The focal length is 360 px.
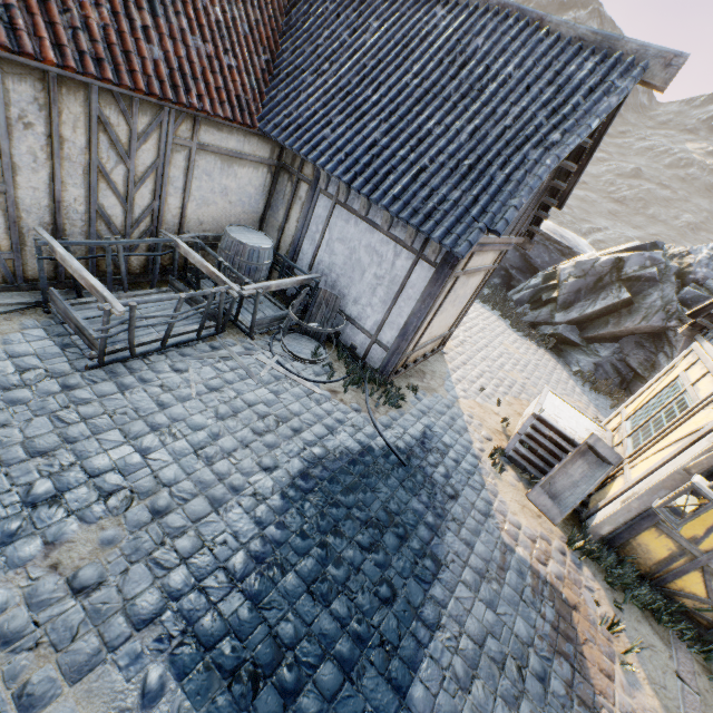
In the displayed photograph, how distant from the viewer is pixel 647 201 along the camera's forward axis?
52.4m

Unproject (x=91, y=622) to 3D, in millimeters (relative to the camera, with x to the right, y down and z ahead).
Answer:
(-2087, 2096, 2812)

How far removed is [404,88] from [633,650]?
8.49 metres

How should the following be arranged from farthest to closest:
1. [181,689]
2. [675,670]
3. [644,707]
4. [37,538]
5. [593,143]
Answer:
[593,143] → [675,670] → [644,707] → [37,538] → [181,689]

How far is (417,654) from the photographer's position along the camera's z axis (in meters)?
3.56

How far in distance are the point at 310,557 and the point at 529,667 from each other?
270 cm

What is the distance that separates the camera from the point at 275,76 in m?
6.39

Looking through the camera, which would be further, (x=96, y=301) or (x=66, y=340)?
(x=96, y=301)

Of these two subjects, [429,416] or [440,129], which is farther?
[429,416]

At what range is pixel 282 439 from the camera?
16.3 feet

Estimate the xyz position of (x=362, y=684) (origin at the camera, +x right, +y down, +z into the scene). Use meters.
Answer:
(0.06, 2.95, 3.20)

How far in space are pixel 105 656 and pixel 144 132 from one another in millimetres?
5991

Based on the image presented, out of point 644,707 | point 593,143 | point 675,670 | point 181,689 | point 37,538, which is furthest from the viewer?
point 593,143

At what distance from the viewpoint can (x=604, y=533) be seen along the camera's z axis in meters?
5.53

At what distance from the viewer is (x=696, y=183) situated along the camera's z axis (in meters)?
60.3

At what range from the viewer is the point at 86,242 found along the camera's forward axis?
490cm

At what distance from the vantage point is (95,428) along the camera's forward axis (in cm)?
402

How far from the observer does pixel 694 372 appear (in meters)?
6.56

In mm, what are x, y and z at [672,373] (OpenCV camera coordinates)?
(6551, 358, 7395)

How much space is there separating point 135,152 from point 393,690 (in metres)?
7.12

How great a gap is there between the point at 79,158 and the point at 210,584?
5392mm

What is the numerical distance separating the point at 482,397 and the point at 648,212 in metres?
61.7

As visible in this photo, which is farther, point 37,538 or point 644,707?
point 644,707
